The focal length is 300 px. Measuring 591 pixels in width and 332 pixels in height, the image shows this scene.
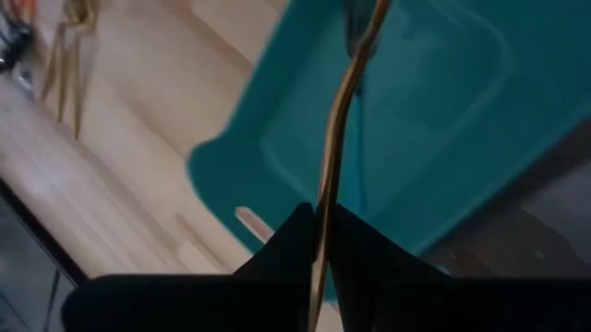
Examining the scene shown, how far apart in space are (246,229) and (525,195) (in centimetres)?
19.2

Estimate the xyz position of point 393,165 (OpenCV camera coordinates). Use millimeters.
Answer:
(73, -3, 226)

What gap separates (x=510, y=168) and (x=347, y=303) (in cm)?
10.6

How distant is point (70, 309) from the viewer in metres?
0.03

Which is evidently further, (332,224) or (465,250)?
(465,250)

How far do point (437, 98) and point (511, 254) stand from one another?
123mm

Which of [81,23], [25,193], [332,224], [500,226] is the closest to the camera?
[332,224]

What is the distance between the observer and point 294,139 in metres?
0.26

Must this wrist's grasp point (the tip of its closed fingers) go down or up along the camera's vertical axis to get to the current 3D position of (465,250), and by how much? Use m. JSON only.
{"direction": "down", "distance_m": 0.042}

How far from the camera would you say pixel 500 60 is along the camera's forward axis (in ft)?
0.58

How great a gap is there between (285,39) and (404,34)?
79mm

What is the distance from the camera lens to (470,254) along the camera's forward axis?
0.22 m

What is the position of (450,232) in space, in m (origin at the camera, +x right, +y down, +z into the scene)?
(0.114, 0.048, 0.223)

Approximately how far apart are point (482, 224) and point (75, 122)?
1.600 ft

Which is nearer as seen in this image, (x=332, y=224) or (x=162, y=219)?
(x=332, y=224)

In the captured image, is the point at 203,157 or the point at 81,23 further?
the point at 81,23

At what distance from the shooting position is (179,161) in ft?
1.10

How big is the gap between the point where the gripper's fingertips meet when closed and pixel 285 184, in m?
0.16

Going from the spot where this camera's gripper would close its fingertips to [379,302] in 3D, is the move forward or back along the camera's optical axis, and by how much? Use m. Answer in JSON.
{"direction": "back", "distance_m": 0.051}

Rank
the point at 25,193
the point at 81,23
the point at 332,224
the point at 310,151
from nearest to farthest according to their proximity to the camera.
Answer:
the point at 332,224
the point at 310,151
the point at 81,23
the point at 25,193

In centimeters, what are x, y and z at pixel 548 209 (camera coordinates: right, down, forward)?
(16.2, 2.6, 19.1)

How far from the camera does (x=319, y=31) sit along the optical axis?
8.42 inches

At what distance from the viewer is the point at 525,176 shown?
0.625 ft

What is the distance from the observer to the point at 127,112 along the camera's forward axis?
0.35 metres

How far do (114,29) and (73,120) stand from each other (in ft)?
0.54

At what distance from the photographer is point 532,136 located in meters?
0.14

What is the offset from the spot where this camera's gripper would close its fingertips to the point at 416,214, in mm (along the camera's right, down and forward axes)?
(64, 9, 75)
